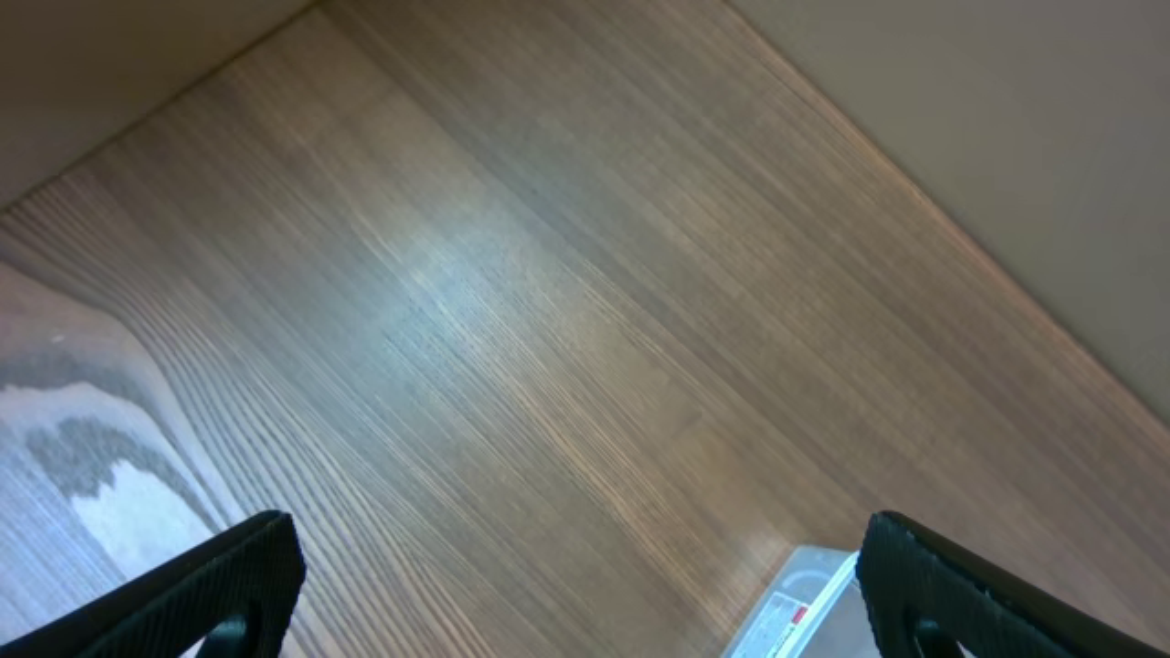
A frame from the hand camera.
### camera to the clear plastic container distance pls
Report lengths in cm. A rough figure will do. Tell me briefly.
Maybe 34 cm.

